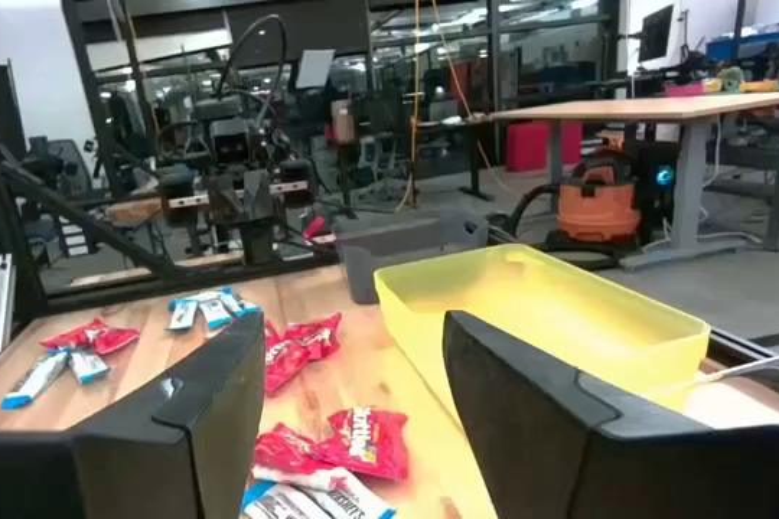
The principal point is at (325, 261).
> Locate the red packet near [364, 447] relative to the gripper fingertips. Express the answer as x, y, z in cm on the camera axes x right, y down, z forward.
(1.9, 11.8, 22.6)
